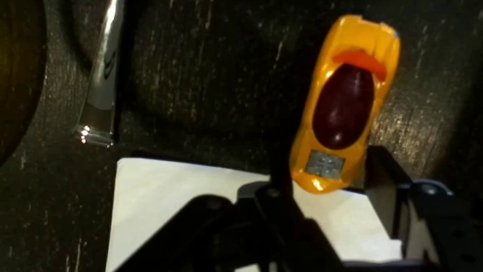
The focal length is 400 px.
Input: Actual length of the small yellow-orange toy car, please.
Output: Along its longest axis, the small yellow-orange toy car measures 7 cm.
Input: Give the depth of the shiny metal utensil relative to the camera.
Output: From where the picture was taken, the shiny metal utensil is about 16 cm away.
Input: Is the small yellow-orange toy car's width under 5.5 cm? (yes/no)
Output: yes
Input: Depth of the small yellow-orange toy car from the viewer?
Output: The small yellow-orange toy car has a depth from the camera of 14 cm.
